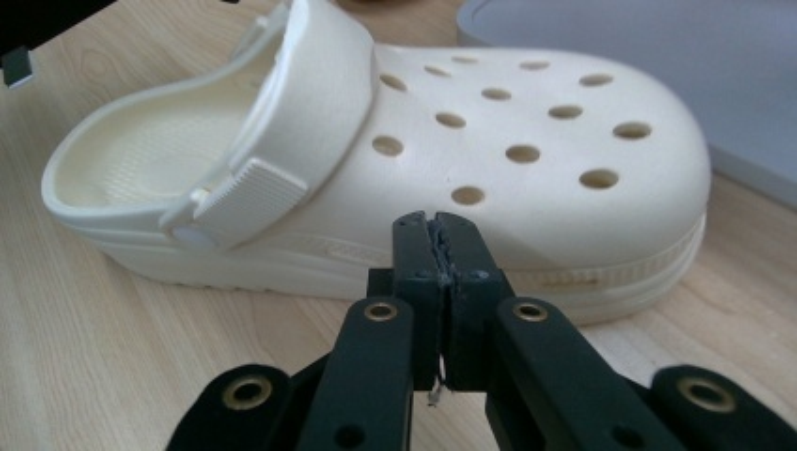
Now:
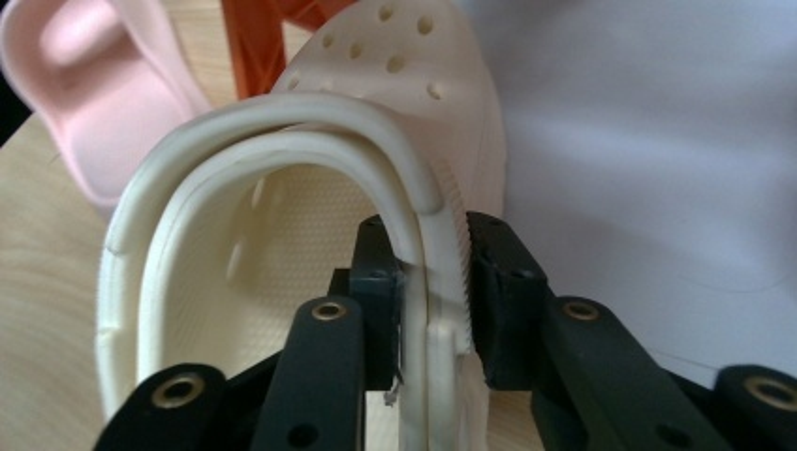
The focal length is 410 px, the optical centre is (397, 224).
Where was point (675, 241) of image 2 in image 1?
out of view
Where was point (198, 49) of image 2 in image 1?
out of view
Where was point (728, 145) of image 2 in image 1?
out of view
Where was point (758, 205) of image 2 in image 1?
out of view
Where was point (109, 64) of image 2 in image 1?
out of view
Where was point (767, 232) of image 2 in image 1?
out of view
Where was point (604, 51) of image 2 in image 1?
out of view
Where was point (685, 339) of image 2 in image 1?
out of view
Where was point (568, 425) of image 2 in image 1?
on the gripper
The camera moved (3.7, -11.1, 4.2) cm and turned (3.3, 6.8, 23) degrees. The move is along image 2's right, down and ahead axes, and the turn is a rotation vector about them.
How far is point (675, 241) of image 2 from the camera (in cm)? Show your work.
Same point in image 1: out of view, so can't triangulate
Depth ~ 14.9 cm
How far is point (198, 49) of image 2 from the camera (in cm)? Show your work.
Same point in image 1: out of view, so can't triangulate
Depth ~ 31.4 cm
